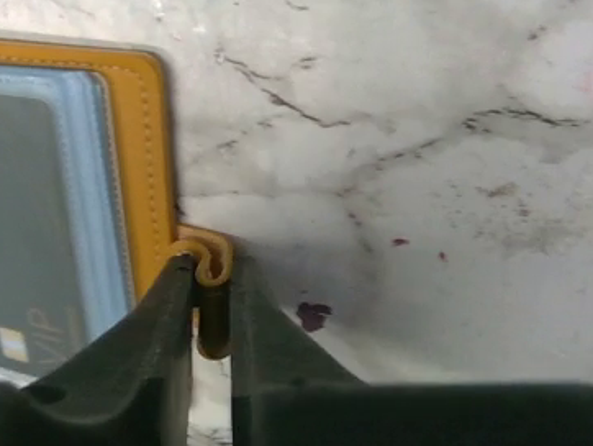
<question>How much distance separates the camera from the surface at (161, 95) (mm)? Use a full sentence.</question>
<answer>The camera is separated from the surface at (161, 95) by 134 mm.</answer>
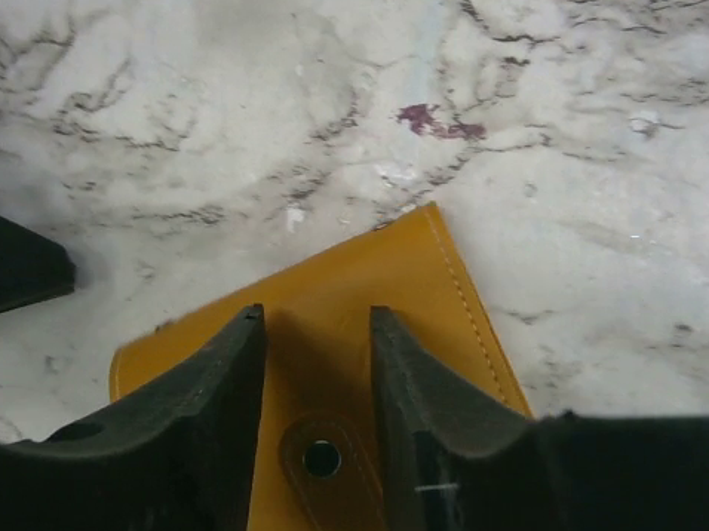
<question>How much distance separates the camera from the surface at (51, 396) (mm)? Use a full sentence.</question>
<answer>The camera is separated from the surface at (51, 396) by 192 mm.</answer>
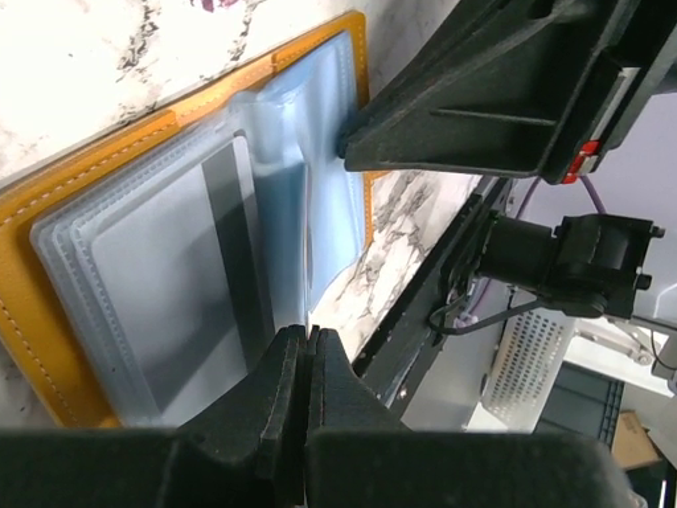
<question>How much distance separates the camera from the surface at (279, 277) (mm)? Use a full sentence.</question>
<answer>The camera is separated from the surface at (279, 277) by 179 mm.</answer>
